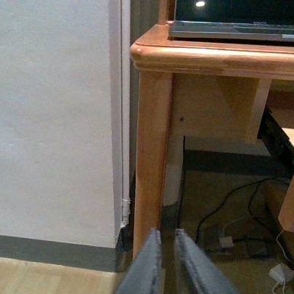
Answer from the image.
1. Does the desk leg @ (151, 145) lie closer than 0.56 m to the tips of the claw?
Yes.
